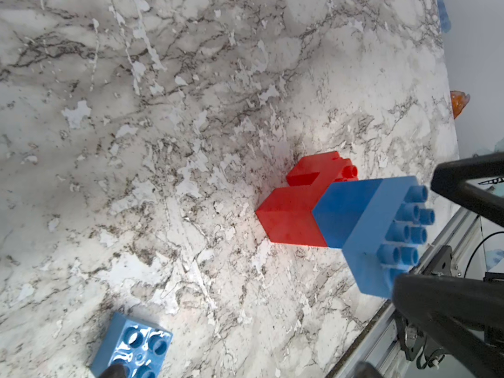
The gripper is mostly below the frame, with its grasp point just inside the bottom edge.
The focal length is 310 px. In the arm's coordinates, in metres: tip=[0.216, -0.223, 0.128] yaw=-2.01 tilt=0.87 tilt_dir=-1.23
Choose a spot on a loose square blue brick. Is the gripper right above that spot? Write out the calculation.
Loose square blue brick: at (134, 351)
Spot straight below the gripper: (106, 305)
Gap right in the picture ≈ 0.010 m
Gap up in the picture ≈ -0.022 m
Picture right, in the arm's axes = (cos(yaw), sin(yaw)) = (cos(-2.01), sin(-2.01)) = (-0.425, -0.905)
Picture up, in the arm's axes = (-sin(yaw), cos(yaw)) = (0.905, -0.425)
Move = gap right × picture right + gap up × picture up = 0.010 × (-0.425, -0.905) + (-0.022) × (0.905, -0.425) = (-0.024, 0.000) m
Target = tip + move = (0.216, -0.223) + (-0.024, 0.000) = (0.192, -0.223) m
Distance to move = √((-0.024)² + 0.000²) = 0.024 m
Lined up (within 0.02 m)? 0.024 ≥ 0.02, so no
